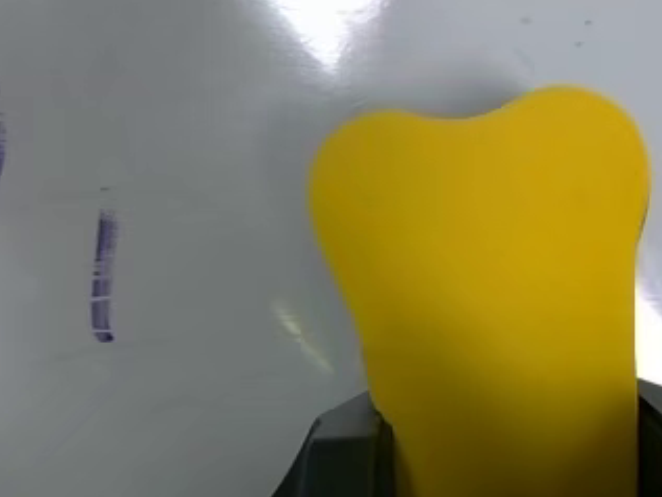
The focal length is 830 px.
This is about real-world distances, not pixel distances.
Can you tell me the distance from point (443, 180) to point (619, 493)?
0.122ft

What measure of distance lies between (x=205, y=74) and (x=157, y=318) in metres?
0.03

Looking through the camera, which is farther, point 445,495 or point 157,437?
point 157,437

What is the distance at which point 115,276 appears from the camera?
11.8 cm

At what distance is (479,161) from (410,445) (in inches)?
1.18

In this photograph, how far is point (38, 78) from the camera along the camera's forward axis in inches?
4.59

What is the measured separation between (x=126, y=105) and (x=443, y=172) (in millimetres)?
51

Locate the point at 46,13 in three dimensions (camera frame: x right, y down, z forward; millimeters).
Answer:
(-37, -30, 116)

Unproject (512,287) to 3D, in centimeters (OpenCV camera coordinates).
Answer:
(1.9, 0.4, 8.4)

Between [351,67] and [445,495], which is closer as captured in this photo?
[445,495]

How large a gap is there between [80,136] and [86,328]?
2.6 cm

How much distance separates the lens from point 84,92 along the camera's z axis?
0.12 m

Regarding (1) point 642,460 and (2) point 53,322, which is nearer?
(1) point 642,460

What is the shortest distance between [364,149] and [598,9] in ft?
0.16

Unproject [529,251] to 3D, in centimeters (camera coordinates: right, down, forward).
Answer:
(2.0, 0.0, 8.4)

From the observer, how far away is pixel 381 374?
84mm

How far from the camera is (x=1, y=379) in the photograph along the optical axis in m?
0.12

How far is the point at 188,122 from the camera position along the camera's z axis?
0.382 ft

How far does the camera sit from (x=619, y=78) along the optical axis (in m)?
0.11

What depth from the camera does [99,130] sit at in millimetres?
117

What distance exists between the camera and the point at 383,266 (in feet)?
0.28
